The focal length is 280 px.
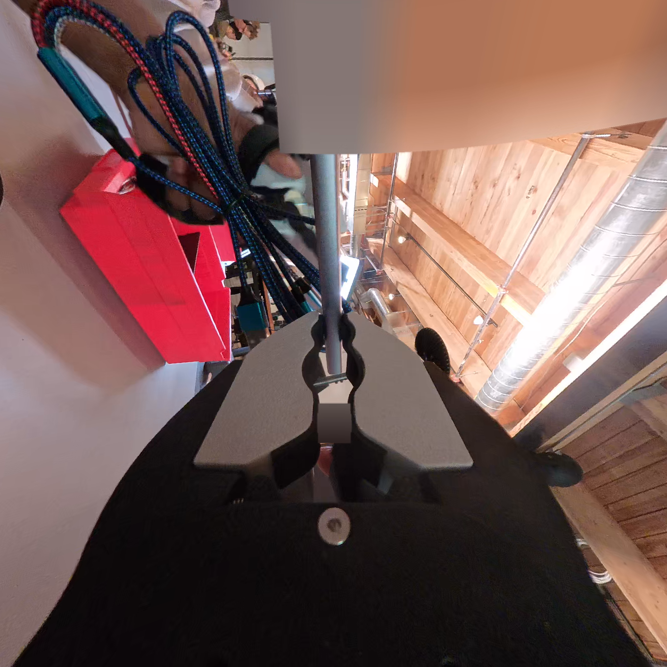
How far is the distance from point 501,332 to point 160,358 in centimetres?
363.8

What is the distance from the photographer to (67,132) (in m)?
0.321

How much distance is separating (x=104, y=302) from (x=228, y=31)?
483.9cm

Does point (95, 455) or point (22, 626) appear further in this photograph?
point (95, 455)

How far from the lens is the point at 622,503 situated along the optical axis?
237.7 centimetres

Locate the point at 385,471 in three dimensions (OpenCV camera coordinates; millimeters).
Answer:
(13, 34, 69)

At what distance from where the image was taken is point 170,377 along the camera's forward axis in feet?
1.590

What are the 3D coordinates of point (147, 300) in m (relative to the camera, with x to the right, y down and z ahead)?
(-0.250, -0.044, 0.376)

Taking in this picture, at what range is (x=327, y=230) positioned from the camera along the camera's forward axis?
0.104 meters

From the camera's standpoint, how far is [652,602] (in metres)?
2.103

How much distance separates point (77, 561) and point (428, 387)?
0.334 m

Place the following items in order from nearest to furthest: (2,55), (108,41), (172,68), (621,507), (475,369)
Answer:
1. (172,68)
2. (108,41)
3. (2,55)
4. (621,507)
5. (475,369)

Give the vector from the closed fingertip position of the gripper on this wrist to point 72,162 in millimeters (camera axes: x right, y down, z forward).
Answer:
(-299, -187, 175)

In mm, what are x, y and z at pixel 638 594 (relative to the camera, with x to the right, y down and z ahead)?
(2330, 1992, 2138)

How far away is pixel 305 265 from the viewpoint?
14.4 centimetres

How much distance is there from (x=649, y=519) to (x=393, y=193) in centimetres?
463.8

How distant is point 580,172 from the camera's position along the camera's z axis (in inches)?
86.93

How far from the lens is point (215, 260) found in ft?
1.863

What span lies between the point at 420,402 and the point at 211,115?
17.1 centimetres

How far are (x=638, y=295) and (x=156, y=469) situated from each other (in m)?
3.014

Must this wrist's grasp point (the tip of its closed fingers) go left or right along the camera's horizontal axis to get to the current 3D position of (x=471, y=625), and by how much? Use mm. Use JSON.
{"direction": "right", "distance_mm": 20}

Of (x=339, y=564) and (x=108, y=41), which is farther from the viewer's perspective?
(x=108, y=41)

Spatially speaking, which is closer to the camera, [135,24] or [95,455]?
[135,24]

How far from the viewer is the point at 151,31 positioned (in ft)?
0.589

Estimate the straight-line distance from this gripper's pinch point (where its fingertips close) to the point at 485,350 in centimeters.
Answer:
401.3

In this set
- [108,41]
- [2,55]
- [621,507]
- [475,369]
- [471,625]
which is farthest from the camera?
[475,369]

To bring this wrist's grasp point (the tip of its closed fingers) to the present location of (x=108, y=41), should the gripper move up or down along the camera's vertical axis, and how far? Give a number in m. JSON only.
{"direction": "up", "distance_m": 0.168}
